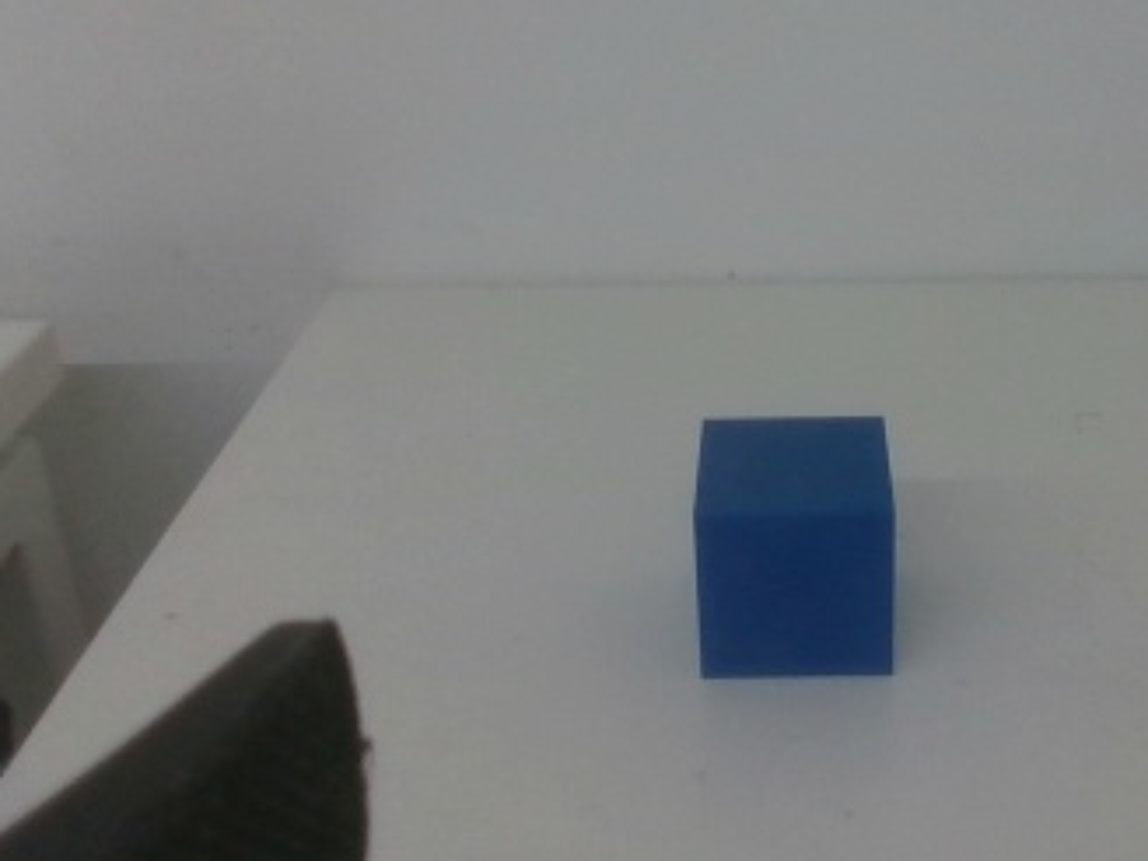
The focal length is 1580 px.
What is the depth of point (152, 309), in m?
0.666
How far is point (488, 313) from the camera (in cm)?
64.6
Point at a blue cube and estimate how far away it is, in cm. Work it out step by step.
Location: (792, 470)
Opposite edges: (792, 422), (797, 674)
Apparent span = √((797 - 792)² + (674 - 422)²) = 252 px
Real span ≈ 6.8 cm
Depth = focal length · real span / apparent span = 1580 · 6.8 / 252 = 42.6 cm
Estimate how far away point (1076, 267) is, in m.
0.653
